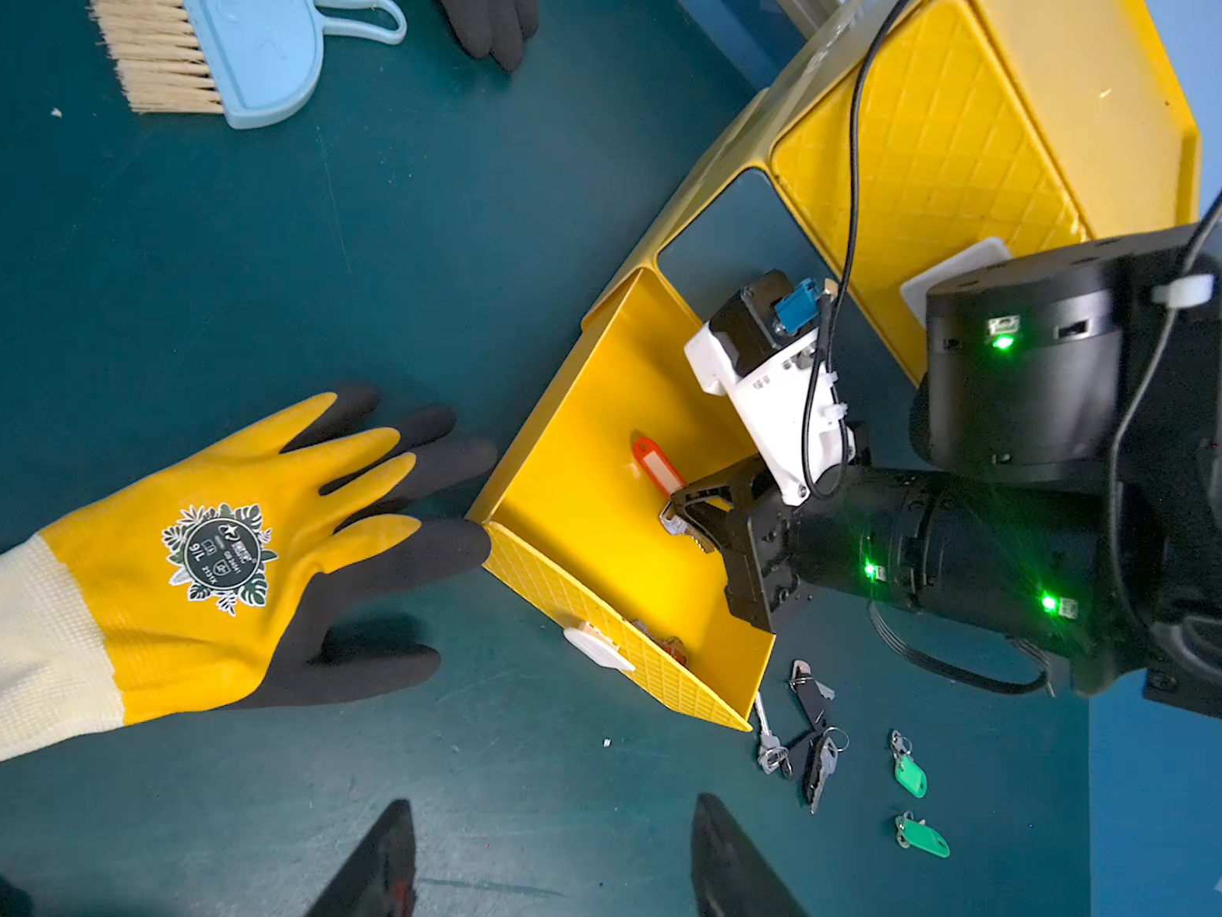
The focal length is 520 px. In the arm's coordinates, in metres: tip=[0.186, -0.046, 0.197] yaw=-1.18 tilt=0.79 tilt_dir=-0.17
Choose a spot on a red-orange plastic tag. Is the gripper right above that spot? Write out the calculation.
Red-orange plastic tag: at (654, 470)
Spot straight below the gripper: (383, 678)
Offset right in the picture ≈ 0.163 m
Offset up in the picture ≈ 0.108 m
Picture right, in the arm's axes = (cos(yaw), sin(yaw)) = (cos(-1.18), sin(-1.18)) = (0.381, -0.925)
Picture up, in the arm's axes = (-sin(yaw), cos(yaw)) = (0.925, 0.381)
Move = offset right × picture right + offset up × picture up = 0.163 × (0.381, -0.925) + 0.108 × (0.925, 0.381) = (0.162, -0.110) m
New position = tip + move = (0.186, -0.046) + (0.162, -0.110) = (0.348, -0.156) m
Length of the move = √(0.162² + (-0.110)²) = 0.196 m
Lined up (within 0.02 m)? 0.196 ≥ 0.02, so no
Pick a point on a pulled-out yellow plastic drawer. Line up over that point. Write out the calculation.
Pulled-out yellow plastic drawer: at (544, 486)
Spot straight below the gripper: (383, 678)
Offset right in the picture ≈ 0.090 m
Offset up in the picture ≈ 0.094 m
Picture right, in the arm's axes = (cos(yaw), sin(yaw)) = (cos(-1.18), sin(-1.18)) = (0.381, -0.925)
Picture up, in the arm's axes = (-sin(yaw), cos(yaw)) = (0.925, 0.381)
Move = offset right × picture right + offset up × picture up = 0.090 × (0.381, -0.925) + 0.094 × (0.925, 0.381) = (0.121, -0.047) m
New position = tip + move = (0.186, -0.046) + (0.121, -0.047) = (0.307, -0.093) m
Length of the move = √(0.121² + (-0.047)²) = 0.130 m
Lined up to begin with (within 0.02 m)? 0.130 ≥ 0.02, so no
